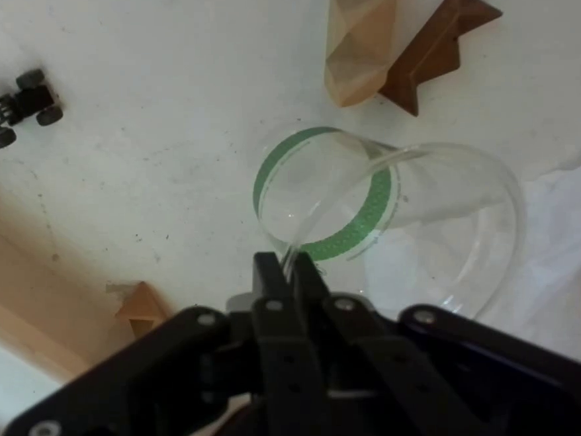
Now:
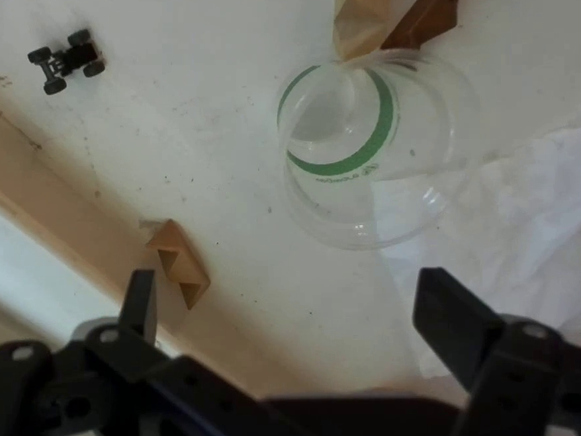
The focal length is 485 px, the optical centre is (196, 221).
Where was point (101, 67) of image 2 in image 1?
[58, 114]
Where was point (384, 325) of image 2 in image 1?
hidden
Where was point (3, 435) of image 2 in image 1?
on the gripper
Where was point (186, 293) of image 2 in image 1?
hidden
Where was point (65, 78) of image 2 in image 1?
[14, 127]
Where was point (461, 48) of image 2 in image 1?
[458, 89]
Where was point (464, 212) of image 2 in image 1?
[460, 260]
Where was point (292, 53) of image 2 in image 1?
[280, 95]
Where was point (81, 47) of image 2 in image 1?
[33, 91]
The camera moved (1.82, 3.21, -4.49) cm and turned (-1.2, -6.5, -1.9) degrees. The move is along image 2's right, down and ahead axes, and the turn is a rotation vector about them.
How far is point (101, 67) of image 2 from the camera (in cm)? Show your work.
In image 1: (58, 114)
Lens distortion: small
Corrected for the turn = (58, 114) rotated by (1.2, 6.5, 1.9) degrees = (119, 103)
Shift in y = 103 - 67 = 36 px
Pixels from centre = 103 - 221 = -118 px
Depth = (focal length * move down - pixels from centre * move ahead) / shift = (485 * 3.21 - (-118) * (-4.49)) / 36 = (1556.85 - 529.82) / 36 = 1027.03 / 36 = 28.5 cm
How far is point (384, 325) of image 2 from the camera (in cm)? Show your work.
In image 1: hidden, so can't triangulate
Estimated depth: about 40.4 cm
